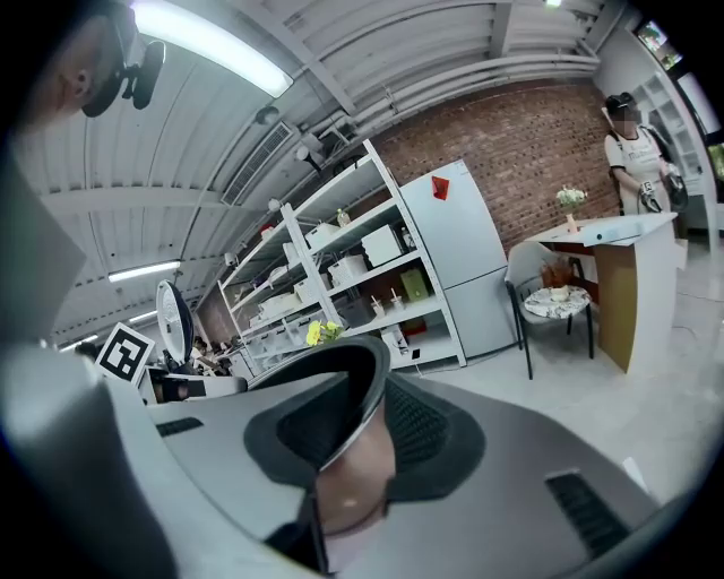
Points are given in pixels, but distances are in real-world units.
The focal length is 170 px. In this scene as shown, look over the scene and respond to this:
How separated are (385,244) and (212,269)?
4.50 metres

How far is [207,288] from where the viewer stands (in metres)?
3.70

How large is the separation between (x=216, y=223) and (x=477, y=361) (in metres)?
3.92

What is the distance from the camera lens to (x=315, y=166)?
4.989 feet

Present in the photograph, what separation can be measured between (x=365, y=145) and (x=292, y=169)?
3.569 ft

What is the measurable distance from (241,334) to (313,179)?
2.57m

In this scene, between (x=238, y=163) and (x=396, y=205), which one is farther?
(x=238, y=163)

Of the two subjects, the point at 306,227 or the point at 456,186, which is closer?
the point at 456,186

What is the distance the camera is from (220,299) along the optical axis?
362.0 centimetres

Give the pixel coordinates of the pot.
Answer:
[345,390]

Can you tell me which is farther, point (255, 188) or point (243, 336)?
point (243, 336)

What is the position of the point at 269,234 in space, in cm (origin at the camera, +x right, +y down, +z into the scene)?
(-102.5, -59.9, 163.7)

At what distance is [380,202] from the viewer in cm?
177.9

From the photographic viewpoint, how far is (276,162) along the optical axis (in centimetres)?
148.7

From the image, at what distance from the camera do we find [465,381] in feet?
3.56

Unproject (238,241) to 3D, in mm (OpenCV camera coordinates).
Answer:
(-2425, -937, 2738)

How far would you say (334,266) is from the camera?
1.61 m

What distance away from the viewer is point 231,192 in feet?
5.15
